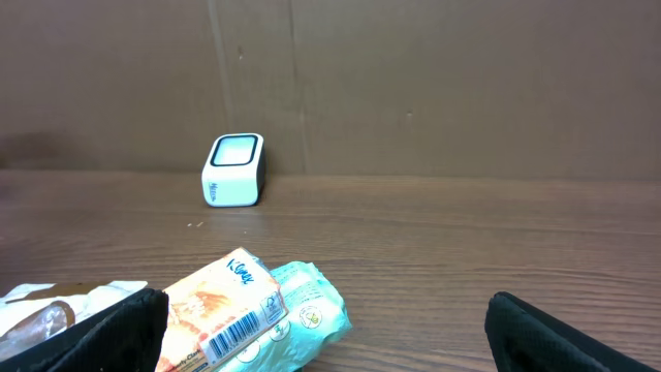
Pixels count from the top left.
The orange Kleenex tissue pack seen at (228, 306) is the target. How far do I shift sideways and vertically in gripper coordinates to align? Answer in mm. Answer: To center the orange Kleenex tissue pack seen at (228, 306) on the tool axis, the gripper moves 52 mm to the left and 61 mm down.
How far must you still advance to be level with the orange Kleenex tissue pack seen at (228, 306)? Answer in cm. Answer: The remaining forward travel before the fingers are even with the orange Kleenex tissue pack seen at (228, 306) is 6.2 cm.
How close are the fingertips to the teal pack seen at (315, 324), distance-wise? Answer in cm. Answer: The straight-line distance between the gripper tips and the teal pack seen at (315, 324) is 10.3 cm.
